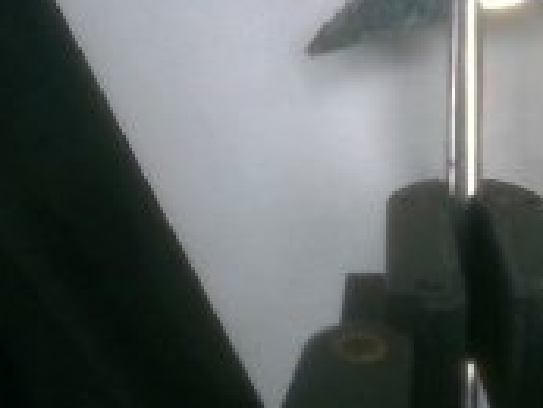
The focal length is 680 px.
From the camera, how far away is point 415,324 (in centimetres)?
7.2

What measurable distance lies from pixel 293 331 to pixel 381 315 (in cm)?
5.1

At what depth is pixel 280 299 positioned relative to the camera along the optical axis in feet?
0.411

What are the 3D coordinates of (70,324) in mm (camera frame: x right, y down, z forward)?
(-51, 31, 191)

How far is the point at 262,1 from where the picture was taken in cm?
12.8

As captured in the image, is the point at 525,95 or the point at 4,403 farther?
the point at 4,403

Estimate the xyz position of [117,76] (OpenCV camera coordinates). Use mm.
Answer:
(-27, -24, 133)

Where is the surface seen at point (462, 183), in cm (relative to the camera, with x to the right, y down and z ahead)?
(2.7, -0.3, 9.5)

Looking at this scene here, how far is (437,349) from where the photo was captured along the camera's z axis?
0.072 metres

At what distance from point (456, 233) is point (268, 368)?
0.048m

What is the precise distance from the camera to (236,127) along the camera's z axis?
0.420 ft

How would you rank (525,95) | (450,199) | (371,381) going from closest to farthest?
(371,381), (450,199), (525,95)

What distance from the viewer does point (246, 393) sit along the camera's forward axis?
0.129m

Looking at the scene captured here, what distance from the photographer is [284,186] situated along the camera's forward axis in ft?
0.413

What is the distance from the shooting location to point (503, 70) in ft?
0.389

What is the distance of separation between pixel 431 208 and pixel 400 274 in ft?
0.059

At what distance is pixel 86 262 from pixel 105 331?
1.9 centimetres

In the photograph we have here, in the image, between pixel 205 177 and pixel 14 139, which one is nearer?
pixel 205 177

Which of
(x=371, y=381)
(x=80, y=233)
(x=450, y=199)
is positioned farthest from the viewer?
(x=80, y=233)

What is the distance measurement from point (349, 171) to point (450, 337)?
2.22 inches

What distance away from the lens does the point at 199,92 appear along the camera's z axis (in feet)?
0.425

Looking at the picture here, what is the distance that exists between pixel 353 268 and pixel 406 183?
1.8cm

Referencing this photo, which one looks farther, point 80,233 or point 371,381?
point 80,233
